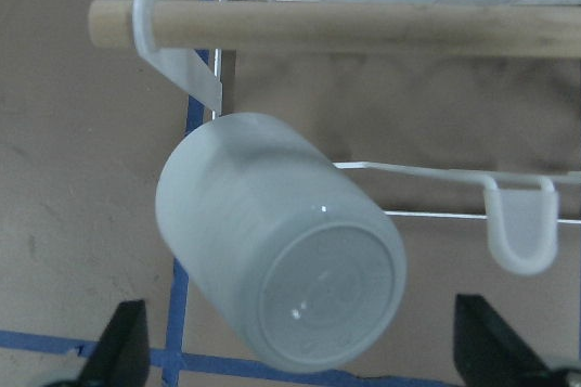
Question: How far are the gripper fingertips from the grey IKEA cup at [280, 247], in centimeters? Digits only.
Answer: 2.1

